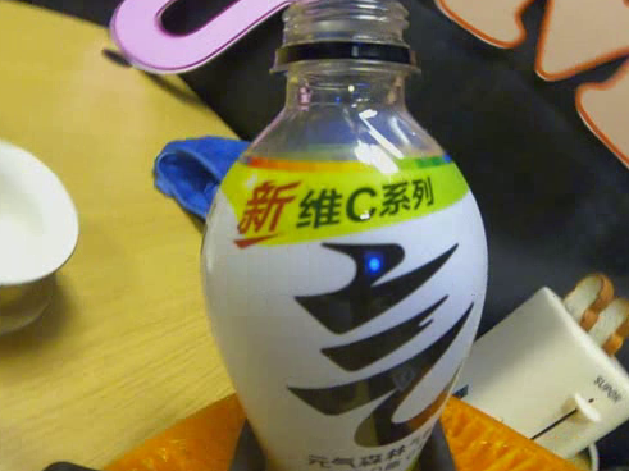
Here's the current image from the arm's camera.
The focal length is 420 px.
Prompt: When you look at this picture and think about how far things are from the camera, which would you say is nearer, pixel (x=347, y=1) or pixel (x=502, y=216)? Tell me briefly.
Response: That's pixel (x=347, y=1).

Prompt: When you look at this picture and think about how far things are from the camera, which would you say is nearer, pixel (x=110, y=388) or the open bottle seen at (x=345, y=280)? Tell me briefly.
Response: That's the open bottle seen at (x=345, y=280).

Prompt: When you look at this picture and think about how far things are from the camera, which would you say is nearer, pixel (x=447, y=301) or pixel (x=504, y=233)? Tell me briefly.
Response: That's pixel (x=447, y=301).

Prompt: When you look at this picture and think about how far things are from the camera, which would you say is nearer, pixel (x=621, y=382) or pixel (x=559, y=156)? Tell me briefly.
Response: That's pixel (x=621, y=382).

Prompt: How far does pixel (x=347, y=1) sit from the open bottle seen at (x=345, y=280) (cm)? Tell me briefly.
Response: Looks like 5.8 cm.

